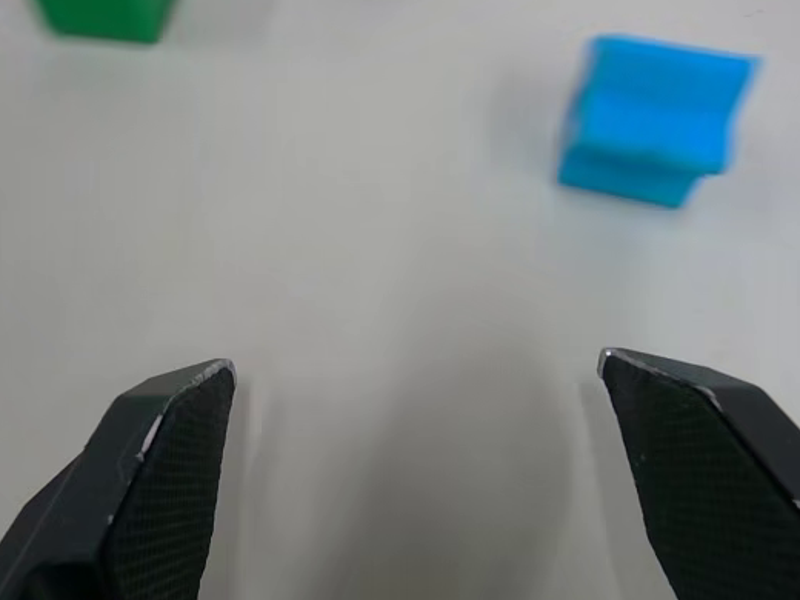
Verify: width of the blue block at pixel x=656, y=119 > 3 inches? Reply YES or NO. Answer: NO
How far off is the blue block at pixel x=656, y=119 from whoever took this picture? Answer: 11.5 centimeters
